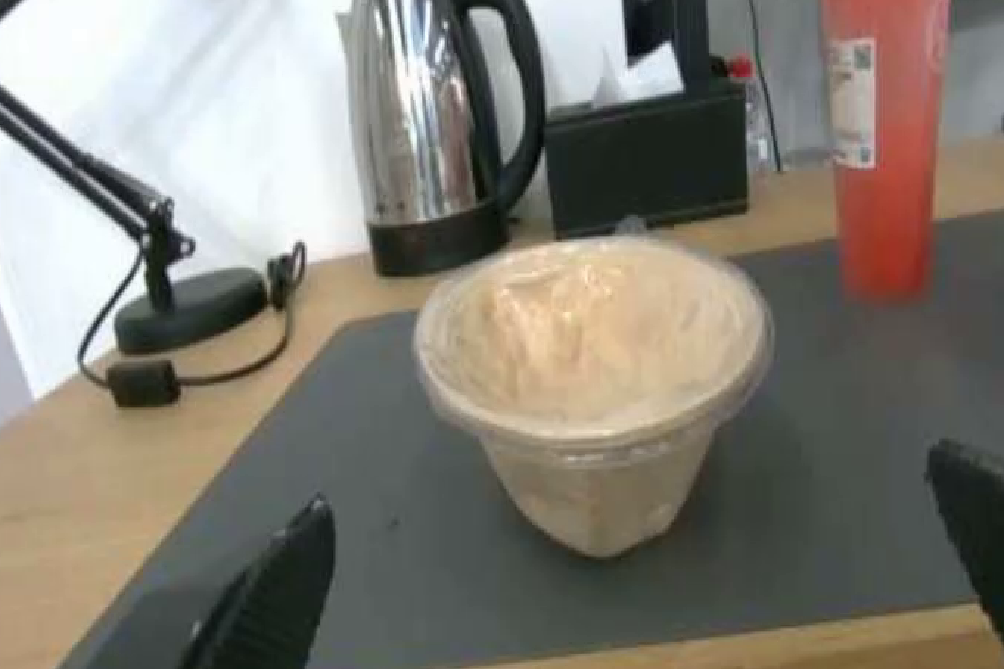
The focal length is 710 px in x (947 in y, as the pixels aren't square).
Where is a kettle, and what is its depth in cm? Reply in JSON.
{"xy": [443, 187], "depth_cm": 75.7}
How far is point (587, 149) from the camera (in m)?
0.739
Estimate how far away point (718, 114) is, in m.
0.733
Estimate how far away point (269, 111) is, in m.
0.891
